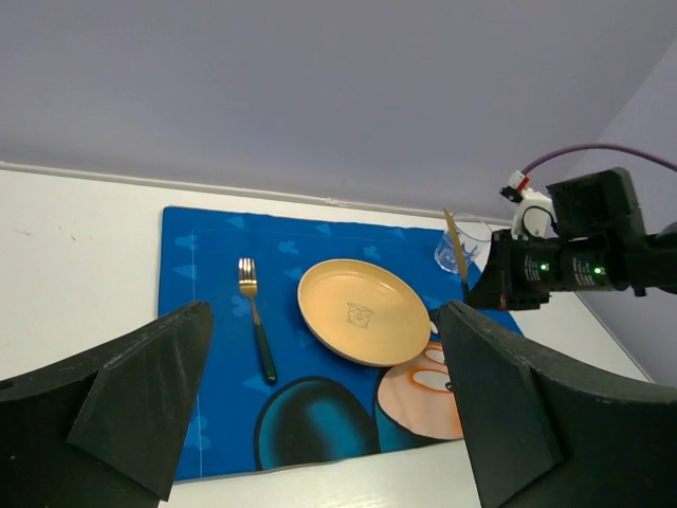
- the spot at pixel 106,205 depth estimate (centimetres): 60.4
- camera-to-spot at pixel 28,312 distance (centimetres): 44.6
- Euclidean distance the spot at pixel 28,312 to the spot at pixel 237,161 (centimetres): 38.8
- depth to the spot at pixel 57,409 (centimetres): 7.0
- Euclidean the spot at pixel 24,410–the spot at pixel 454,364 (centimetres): 11.2
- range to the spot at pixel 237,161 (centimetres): 71.5
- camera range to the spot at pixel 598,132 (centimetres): 88.7
